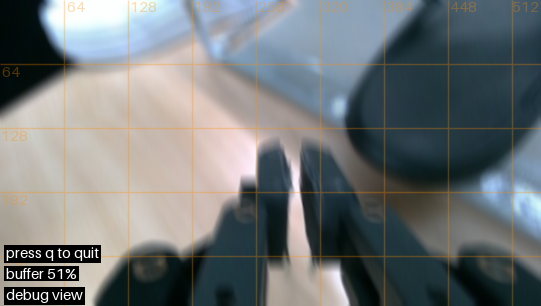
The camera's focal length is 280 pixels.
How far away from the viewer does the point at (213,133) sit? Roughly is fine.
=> around 9 inches
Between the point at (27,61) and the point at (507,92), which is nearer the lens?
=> the point at (507,92)
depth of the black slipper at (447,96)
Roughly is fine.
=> around 6 inches
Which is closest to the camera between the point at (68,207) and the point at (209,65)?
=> the point at (68,207)
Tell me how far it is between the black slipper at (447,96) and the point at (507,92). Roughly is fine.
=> around 1 inch
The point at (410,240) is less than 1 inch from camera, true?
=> no
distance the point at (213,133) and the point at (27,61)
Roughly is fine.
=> around 12 inches
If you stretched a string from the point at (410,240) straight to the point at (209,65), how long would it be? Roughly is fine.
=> around 10 inches
